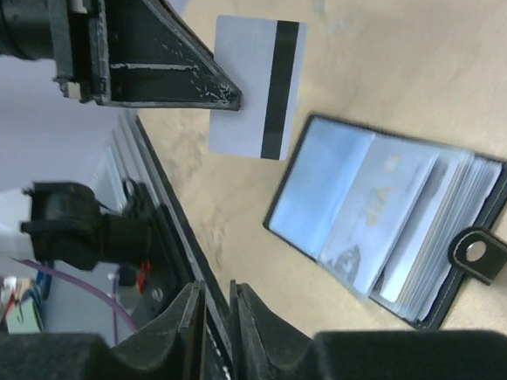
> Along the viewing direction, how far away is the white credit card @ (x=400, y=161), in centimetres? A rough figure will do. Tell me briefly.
In this image, the depth of the white credit card @ (x=400, y=161) is roughly 23 cm.
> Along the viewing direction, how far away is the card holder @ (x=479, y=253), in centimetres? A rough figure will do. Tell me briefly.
In this image, the depth of the card holder @ (x=479, y=253) is roughly 17 cm.
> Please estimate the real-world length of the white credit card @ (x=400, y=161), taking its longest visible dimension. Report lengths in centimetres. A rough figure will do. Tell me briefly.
Measured end to end, the white credit card @ (x=400, y=161) is approximately 9 cm.
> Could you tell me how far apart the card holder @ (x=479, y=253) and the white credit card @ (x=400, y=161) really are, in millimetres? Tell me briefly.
From the card holder @ (x=479, y=253) to the white credit card @ (x=400, y=161) it is 78 mm.
